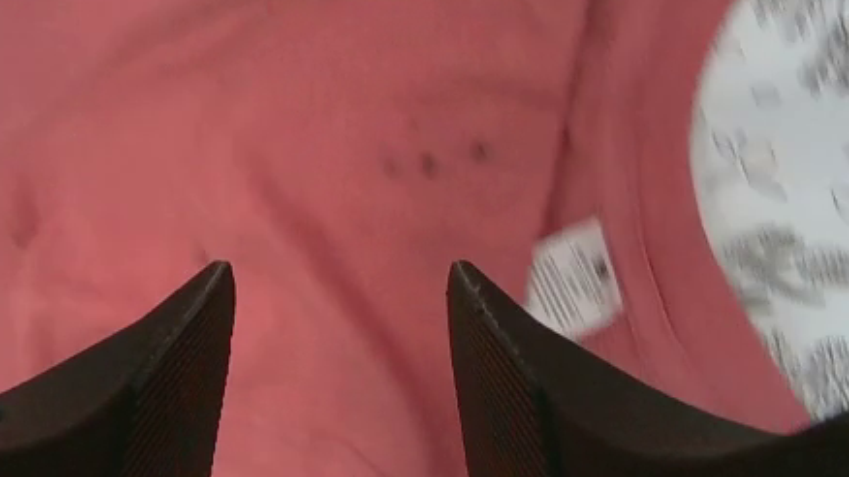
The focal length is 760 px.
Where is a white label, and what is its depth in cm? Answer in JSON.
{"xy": [570, 287], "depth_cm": 21.5}
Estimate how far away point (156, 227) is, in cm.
26.7
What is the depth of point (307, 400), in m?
0.25
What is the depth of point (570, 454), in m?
0.07
